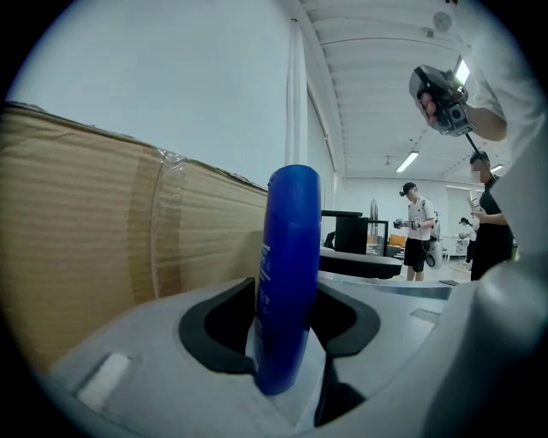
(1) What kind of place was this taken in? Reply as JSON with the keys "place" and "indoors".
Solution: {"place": "large workroom with white walls", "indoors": true}
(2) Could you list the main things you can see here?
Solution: I can see a blue cylindrical object between dark gripper fingers, a cardboard panel, a few people, ceiling lights and some dark furniture in the background.
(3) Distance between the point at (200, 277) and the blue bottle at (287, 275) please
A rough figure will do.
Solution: It's about 4 inches.
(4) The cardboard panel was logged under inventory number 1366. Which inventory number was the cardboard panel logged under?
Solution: Number 1366
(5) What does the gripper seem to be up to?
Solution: Gripping a blue cylindrical object
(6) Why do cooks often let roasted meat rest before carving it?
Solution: Resting lets the juices settle back through the meat, so less runs out when it is cut.
